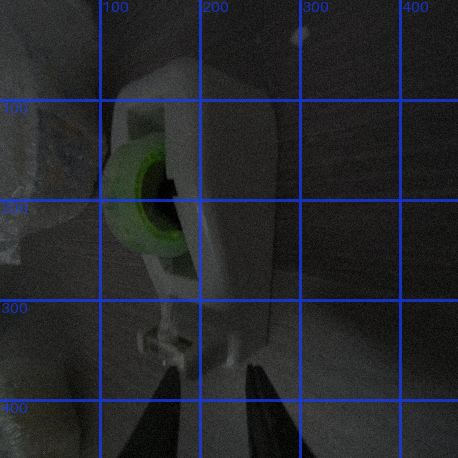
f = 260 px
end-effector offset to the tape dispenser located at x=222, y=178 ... Left by 1 millimetre, up by 63 millimetres, forward by 26 millimetres.
